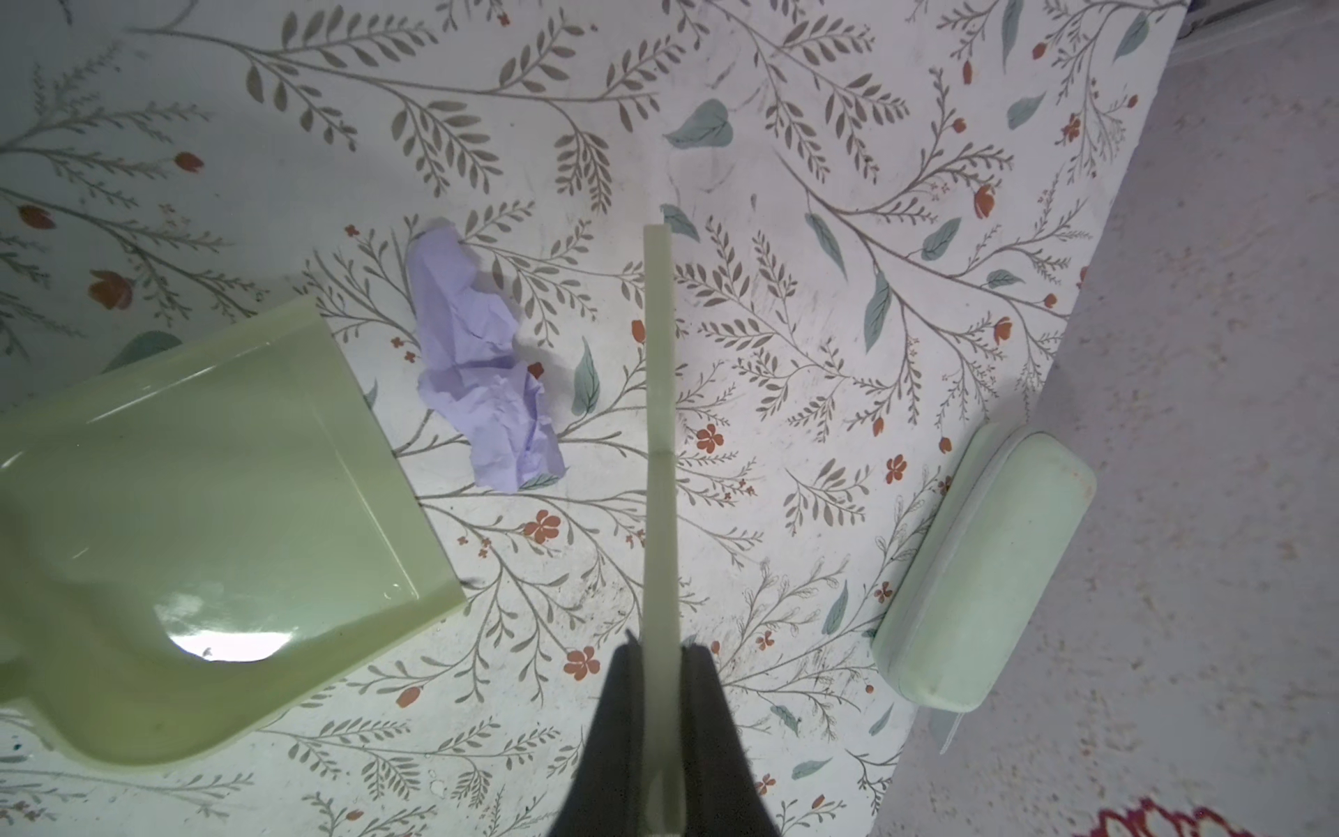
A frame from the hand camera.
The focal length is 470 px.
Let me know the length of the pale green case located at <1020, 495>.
6.5 inches
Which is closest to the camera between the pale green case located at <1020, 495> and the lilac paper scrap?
the lilac paper scrap
